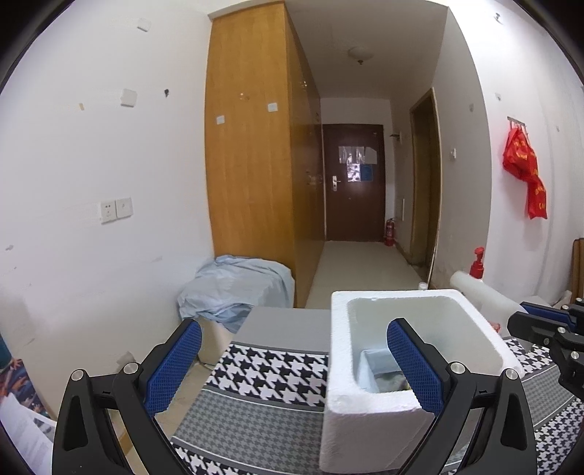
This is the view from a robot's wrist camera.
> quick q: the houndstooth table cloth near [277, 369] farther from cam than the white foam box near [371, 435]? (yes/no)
yes
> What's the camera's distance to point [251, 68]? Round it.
1.08 m
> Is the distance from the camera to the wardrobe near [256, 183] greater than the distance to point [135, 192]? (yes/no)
yes
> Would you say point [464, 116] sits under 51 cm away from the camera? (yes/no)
no
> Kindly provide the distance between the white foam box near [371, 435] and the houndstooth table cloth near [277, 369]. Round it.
0.26 m
